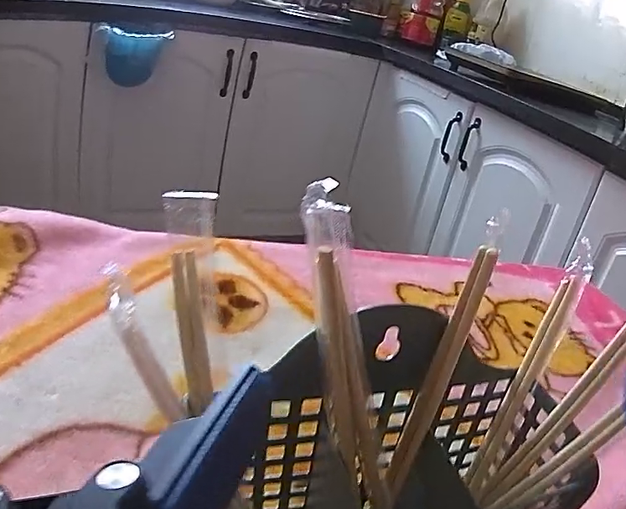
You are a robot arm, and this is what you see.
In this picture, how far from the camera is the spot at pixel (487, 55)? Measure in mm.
1340mm

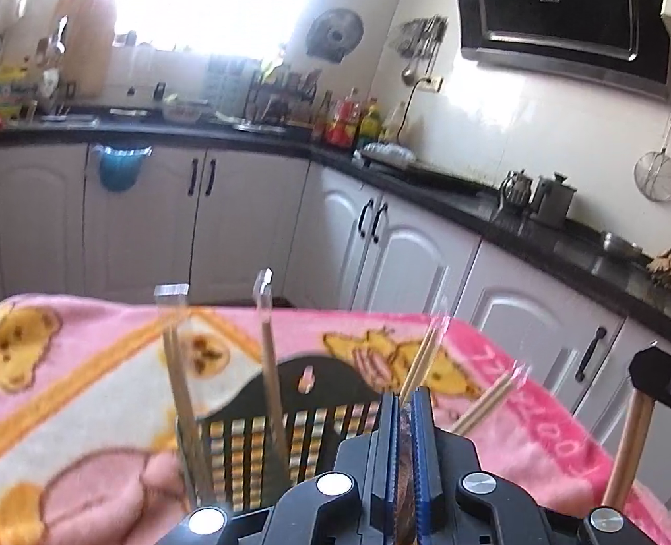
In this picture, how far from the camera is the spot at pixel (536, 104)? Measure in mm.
1311mm

